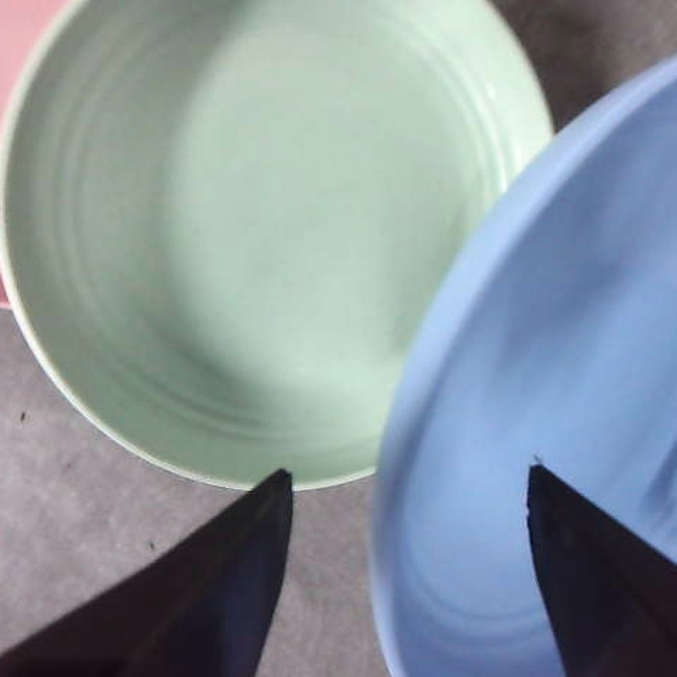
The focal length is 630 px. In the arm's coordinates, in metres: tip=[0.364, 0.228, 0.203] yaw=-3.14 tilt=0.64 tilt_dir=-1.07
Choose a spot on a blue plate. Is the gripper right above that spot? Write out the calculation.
Blue plate: pixel (635, 330)
Where the gripper would land: (411, 489)
Gap right in the image ≈ 0.044 m
Gap up in the image ≈ 0.044 m
Image right, in the arm's axes = (cos(yaw), sin(yaw)) = (cos(-3.14), sin(-3.14)) = (-1.000, -0.002)
Image up, in the arm's axes = (-sin(yaw), cos(yaw)) = (0.002, -1.000)
Move = gap right × image right + gap up × image up = 0.044 × (-1.000, -0.002) + 0.044 × (0.002, -1.000) = (-0.044, -0.044) m
Target = tip + move = (0.364, 0.228) + (-0.044, -0.044) = (0.320, 0.184) m
Distance to move = √((-0.044)² + (-0.044)²) = 0.062 m
Lined up (within 0.02 m)? 0.062 ≥ 0.02, so no
